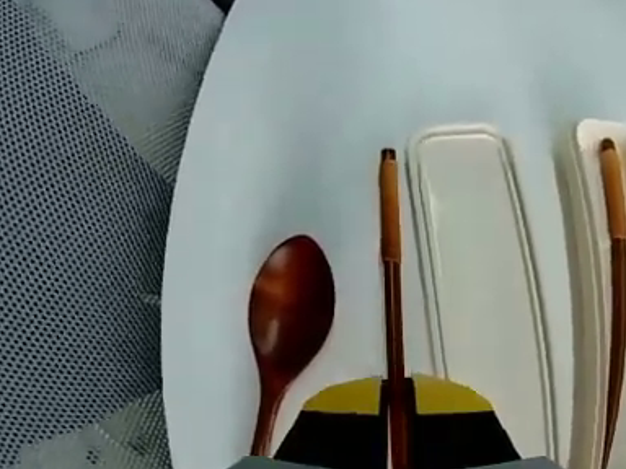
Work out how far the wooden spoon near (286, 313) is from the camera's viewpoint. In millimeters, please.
150

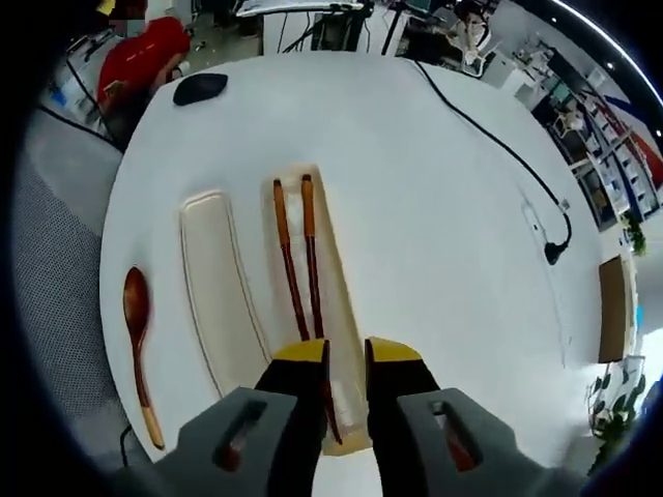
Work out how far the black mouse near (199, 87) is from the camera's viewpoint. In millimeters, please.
219

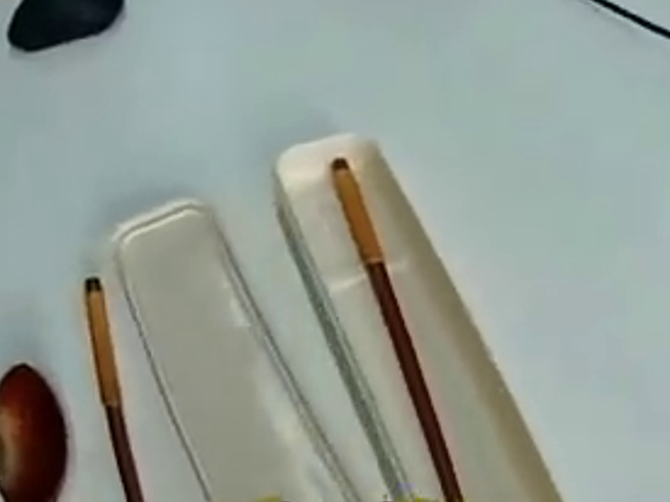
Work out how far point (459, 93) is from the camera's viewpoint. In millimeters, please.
306

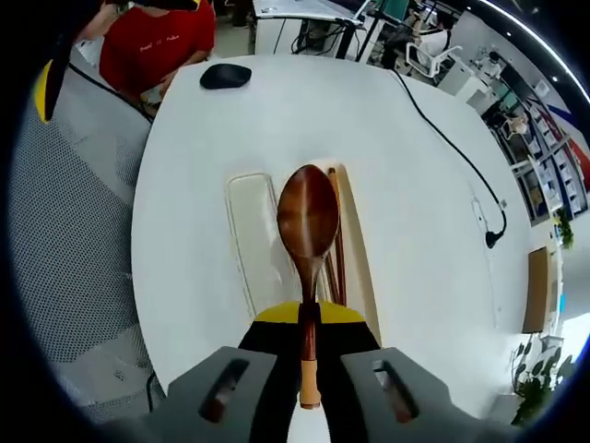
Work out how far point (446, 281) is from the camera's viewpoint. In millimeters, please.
223

